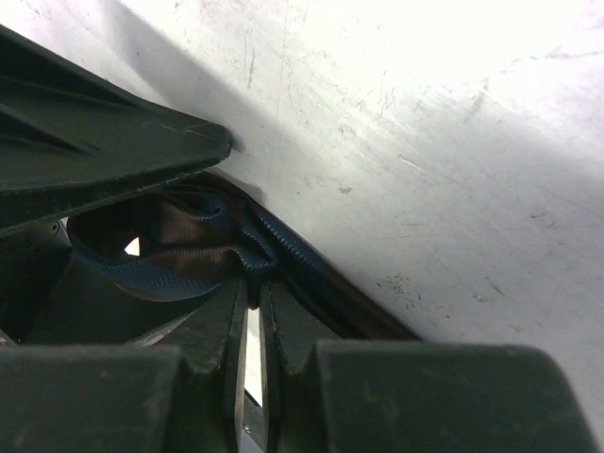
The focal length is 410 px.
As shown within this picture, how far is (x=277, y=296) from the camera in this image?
0.111 metres

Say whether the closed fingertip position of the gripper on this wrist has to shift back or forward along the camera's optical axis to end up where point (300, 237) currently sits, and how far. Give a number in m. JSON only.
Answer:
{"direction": "back", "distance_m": 0.023}

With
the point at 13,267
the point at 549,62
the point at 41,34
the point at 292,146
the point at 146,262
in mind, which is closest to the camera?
the point at 549,62

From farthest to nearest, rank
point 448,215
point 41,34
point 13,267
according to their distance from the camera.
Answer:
point 41,34 > point 13,267 > point 448,215

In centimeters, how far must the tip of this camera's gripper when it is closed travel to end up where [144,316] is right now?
5.5

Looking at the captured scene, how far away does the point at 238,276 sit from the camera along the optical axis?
0.131 m

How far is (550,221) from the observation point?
0.069m

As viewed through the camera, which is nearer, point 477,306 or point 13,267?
point 477,306

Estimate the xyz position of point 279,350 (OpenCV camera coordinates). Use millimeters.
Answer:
(-4, 22, 74)

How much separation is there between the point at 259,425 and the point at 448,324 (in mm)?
331

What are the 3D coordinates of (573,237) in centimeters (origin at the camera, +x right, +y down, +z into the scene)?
(4.2, 0.2, 6.8)

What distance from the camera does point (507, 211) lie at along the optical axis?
73 mm

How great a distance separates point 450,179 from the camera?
0.253ft

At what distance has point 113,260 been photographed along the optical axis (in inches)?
5.05

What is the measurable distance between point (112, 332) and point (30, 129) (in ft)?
0.313

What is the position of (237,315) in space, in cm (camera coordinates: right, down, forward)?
(-1.7, 2.3, 10.5)

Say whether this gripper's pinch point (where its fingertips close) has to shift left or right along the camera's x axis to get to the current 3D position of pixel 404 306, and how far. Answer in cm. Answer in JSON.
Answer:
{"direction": "right", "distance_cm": 4.4}

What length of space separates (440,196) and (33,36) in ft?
0.717

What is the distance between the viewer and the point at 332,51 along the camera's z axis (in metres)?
0.078

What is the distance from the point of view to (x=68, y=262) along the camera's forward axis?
0.180 m

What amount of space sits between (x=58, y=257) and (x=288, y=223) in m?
0.116

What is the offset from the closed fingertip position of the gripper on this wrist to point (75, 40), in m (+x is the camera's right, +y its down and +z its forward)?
(-0.076, -0.096, 0.012)

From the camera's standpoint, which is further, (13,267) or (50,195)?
(13,267)

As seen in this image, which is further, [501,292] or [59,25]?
[59,25]

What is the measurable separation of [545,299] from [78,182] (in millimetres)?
101

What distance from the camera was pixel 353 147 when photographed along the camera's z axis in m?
0.089

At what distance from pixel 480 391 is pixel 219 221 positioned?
105mm
